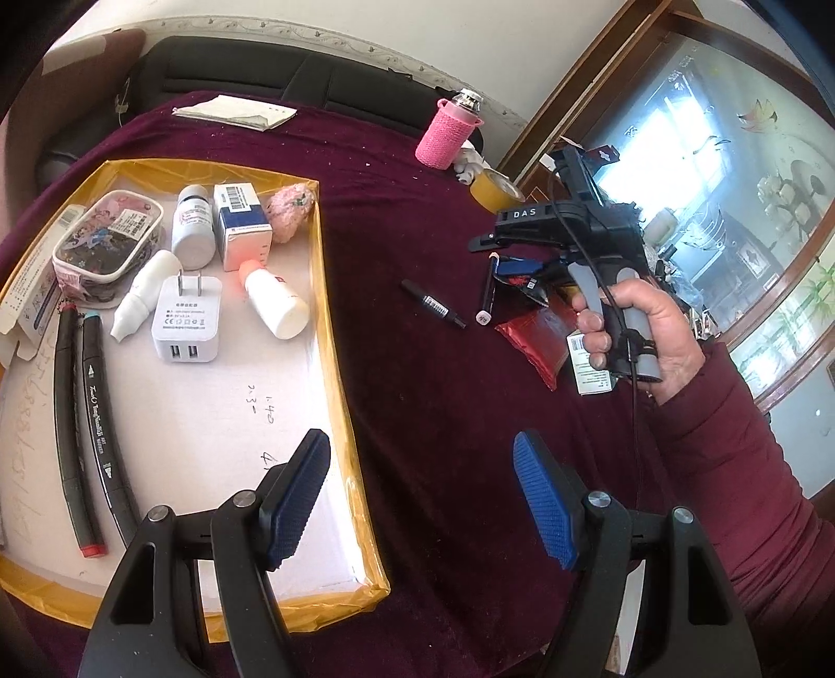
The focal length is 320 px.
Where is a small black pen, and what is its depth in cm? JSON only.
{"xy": [433, 303], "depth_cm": 27.6}
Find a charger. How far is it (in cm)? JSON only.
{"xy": [185, 323], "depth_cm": 13.5}
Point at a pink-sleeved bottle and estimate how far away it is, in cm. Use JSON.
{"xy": [449, 130], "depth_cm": 49.5}
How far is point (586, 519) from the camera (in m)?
0.07
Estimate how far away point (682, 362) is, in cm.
18.3
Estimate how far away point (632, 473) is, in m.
0.29
